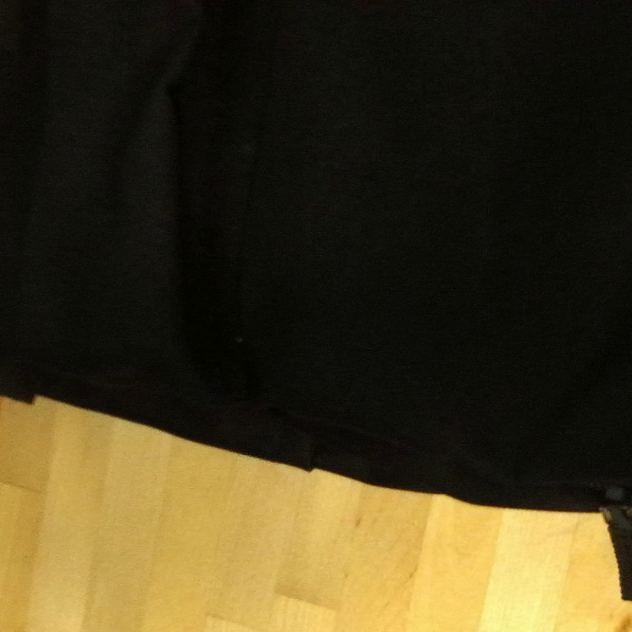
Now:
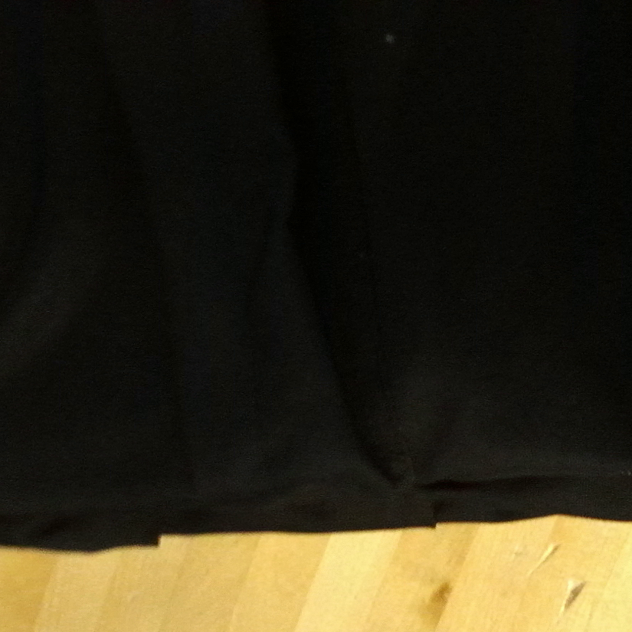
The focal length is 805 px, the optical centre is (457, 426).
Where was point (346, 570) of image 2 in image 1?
[513, 617]
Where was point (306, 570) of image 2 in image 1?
[467, 624]
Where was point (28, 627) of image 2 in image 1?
out of view
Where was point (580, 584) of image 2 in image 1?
out of view
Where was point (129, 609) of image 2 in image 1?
out of view
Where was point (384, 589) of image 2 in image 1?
out of view
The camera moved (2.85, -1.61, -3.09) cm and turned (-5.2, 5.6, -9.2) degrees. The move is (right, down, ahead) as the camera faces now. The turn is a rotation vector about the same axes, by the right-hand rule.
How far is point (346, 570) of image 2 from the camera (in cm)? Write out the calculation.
Match in image 1: (513, 617)
Lens distortion: small
With the camera's turn undone = (513, 617) rotated by (5.2, -5.6, 9.2) degrees = (409, 542)
Shift in x = 409 - 346 = 63 px
Pixels from centre = 409 - 457 = -48 px
Depth = (focal length × move right - pixels from centre × move ahead) / shift = (805 × 2.85 - (-48) × (-3.09)) / 63 = (2294.25 - 148.32) / 63 = 2145.93 / 63 = 34.1 cm
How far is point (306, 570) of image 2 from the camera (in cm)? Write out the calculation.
Match in image 1: (467, 624)
Lens distortion: small
With the camera's turn undone = (467, 624) rotated by (5.2, -5.6, 9.2) degrees = (363, 542)
Shift in x = 363 - 306 = 57 px
Pixels from centre = 363 - 457 = -94 px
Depth = (focal length × move right - pixels from centre × move ahead) / shift = (805 × 2.85 - (-94) × (-3.09)) / 57 = (2294.25 - 290.46) / 57 = 2003.79 / 57 = 35.2 cm
